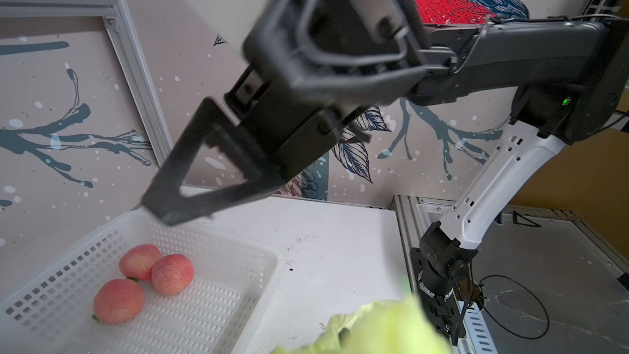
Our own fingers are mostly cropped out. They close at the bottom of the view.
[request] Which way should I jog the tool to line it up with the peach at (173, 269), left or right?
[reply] Left.
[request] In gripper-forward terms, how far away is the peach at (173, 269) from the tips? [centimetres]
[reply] 27.4cm.
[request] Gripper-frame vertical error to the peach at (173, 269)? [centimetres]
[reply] Down 20.4cm.
